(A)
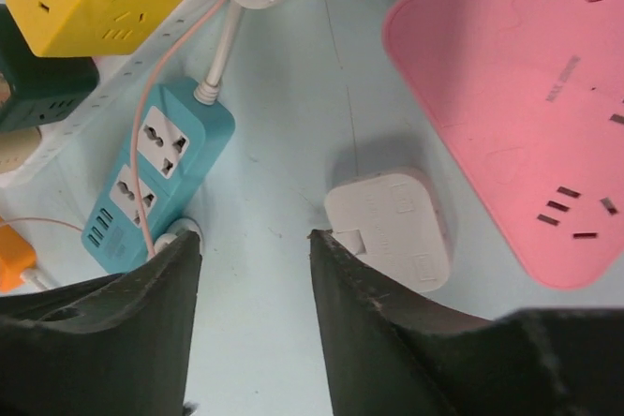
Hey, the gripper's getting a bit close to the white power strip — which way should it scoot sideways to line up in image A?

left

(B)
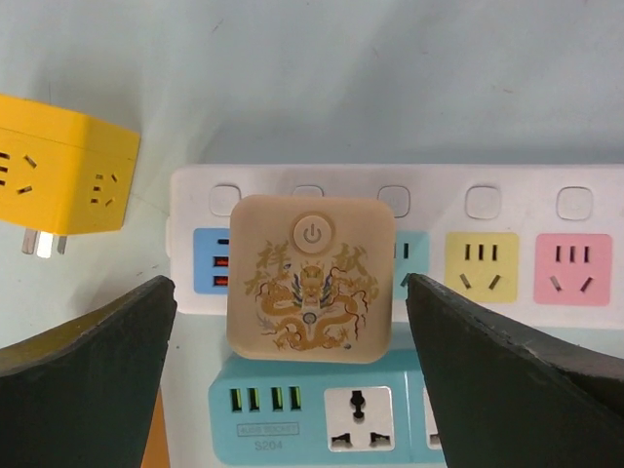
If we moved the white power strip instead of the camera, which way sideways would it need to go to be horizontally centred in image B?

left

